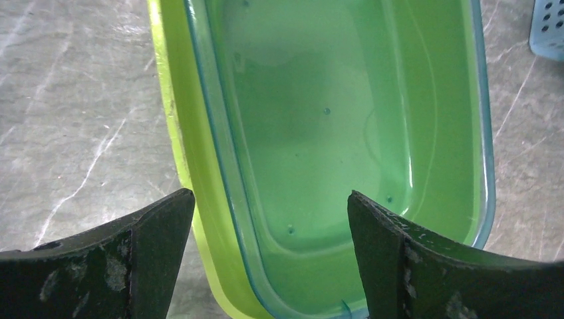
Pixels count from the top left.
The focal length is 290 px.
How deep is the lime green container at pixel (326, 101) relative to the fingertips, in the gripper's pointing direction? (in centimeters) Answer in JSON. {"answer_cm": 17.5}
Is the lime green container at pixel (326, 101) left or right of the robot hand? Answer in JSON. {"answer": "right"}
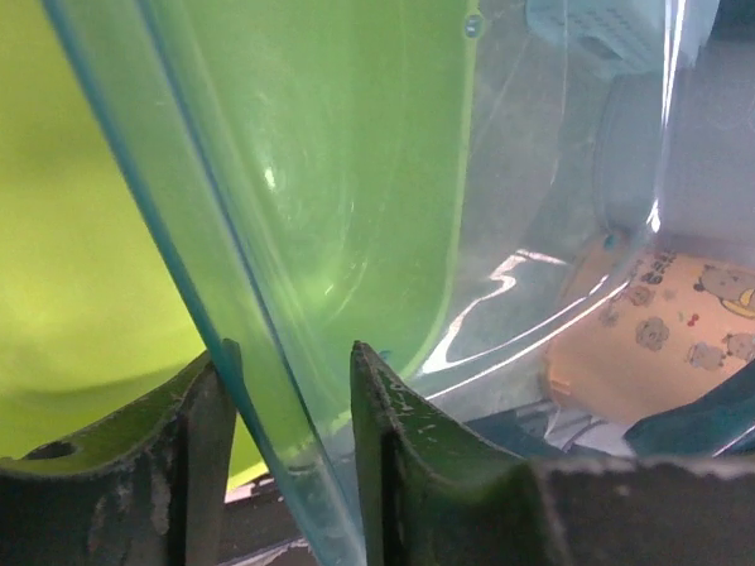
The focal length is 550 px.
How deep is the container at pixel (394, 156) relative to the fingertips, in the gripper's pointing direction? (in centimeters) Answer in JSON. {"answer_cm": 21.9}
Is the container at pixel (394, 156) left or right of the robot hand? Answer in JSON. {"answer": "right"}
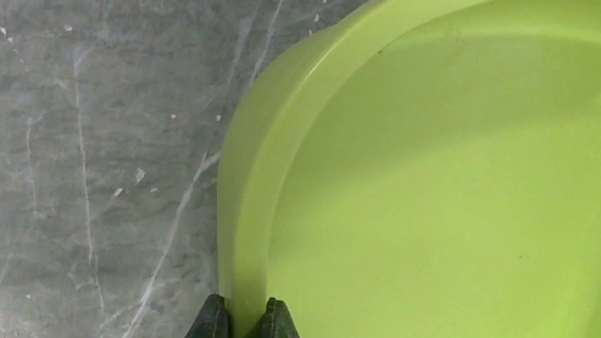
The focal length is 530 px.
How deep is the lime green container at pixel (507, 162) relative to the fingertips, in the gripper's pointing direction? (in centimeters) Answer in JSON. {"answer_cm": 9.5}
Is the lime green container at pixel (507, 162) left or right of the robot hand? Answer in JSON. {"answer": "right"}
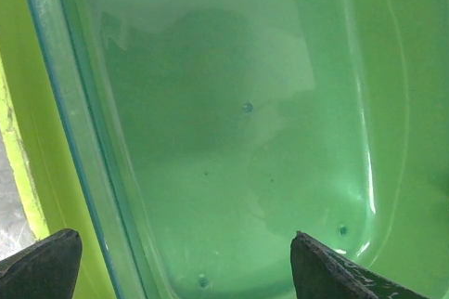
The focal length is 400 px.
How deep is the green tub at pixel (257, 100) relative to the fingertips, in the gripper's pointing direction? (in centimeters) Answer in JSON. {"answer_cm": 16.8}
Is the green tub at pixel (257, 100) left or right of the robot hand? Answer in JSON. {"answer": "right"}
